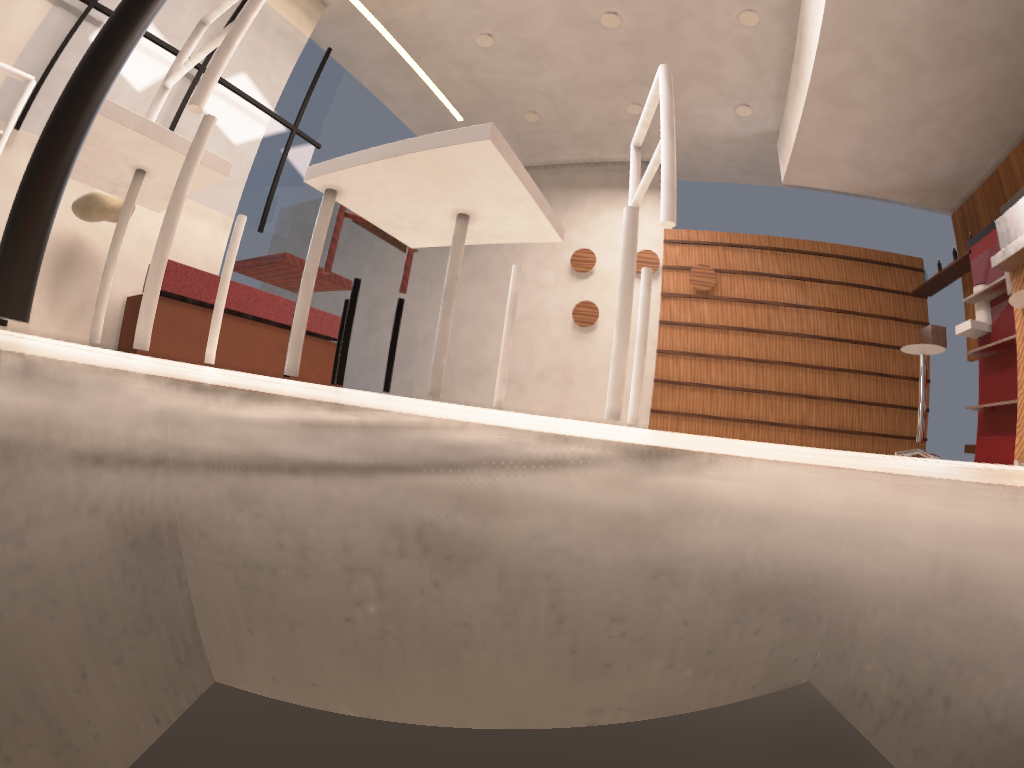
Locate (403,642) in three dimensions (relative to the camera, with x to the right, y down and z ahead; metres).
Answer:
(-0.022, 0.053, 0.078)

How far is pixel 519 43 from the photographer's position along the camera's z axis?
3.43 meters

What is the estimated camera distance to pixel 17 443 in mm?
108

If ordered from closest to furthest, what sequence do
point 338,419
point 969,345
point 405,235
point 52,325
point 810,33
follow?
1. point 338,419
2. point 405,235
3. point 52,325
4. point 810,33
5. point 969,345

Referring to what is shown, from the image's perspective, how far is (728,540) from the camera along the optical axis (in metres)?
0.19

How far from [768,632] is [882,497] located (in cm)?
47.2

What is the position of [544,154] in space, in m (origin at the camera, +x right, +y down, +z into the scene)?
(0.450, -3.176, 5.511)

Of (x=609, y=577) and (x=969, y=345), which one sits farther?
(x=969, y=345)

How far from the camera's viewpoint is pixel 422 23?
10.506 ft

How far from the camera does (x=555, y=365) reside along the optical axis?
541.8cm

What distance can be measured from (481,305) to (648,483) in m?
5.66

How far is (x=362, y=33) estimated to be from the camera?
330.8 cm

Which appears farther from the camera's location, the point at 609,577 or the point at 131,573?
the point at 609,577

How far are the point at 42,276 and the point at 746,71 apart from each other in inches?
229.66

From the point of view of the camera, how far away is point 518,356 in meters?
5.62

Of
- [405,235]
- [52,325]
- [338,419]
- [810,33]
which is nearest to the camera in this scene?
[338,419]

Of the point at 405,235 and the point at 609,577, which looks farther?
the point at 405,235

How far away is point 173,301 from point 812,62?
15.183ft

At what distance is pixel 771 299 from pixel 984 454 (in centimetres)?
299.5

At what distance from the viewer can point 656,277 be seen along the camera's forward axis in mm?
5050

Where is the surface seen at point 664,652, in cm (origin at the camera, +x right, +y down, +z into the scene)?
(3.5, 6.1, 8.3)

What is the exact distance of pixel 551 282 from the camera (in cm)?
555.7

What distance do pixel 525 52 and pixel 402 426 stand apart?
444.2 centimetres
